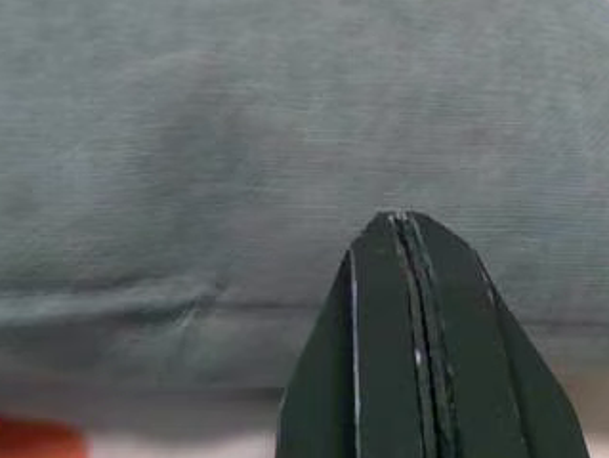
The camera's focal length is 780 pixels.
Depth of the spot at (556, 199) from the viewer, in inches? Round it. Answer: 5
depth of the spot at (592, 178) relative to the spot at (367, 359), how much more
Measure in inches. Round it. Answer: 2
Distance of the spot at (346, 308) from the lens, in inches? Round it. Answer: 3
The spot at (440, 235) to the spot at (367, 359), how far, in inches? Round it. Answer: 1
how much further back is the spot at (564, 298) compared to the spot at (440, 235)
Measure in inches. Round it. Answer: 1
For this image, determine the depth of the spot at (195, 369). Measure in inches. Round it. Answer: 5
